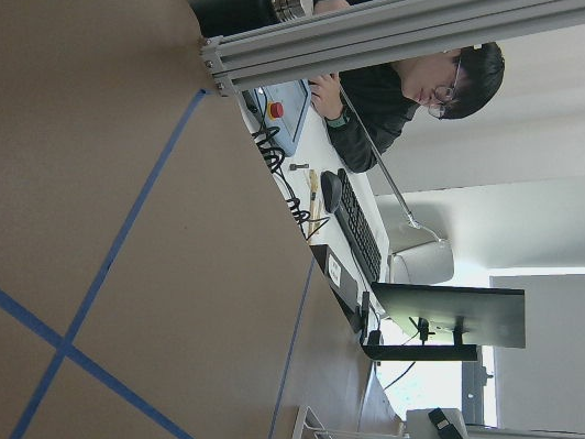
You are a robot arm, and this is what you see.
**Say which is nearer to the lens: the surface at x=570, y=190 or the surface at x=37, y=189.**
The surface at x=37, y=189.

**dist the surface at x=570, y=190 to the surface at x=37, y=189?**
About 2.38 m.

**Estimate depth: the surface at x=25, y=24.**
About 0.40 m.

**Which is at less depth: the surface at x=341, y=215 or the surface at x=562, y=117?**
The surface at x=341, y=215.

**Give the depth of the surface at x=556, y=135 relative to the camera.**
About 2.35 m.

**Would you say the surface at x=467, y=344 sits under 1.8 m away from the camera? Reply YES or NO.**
YES.

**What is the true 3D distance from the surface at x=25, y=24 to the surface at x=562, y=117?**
About 2.49 m.

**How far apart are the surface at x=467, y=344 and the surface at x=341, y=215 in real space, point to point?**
About 0.46 m.

